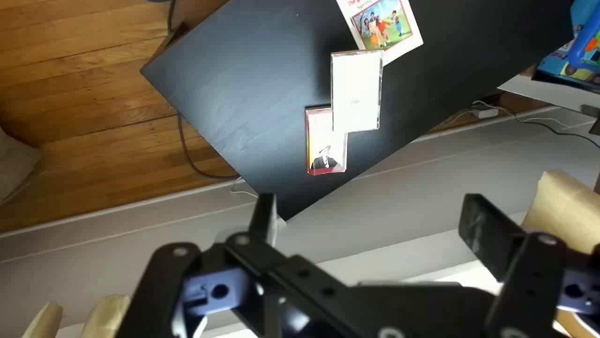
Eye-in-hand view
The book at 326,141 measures 10 cm across.
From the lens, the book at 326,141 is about 88 cm away.
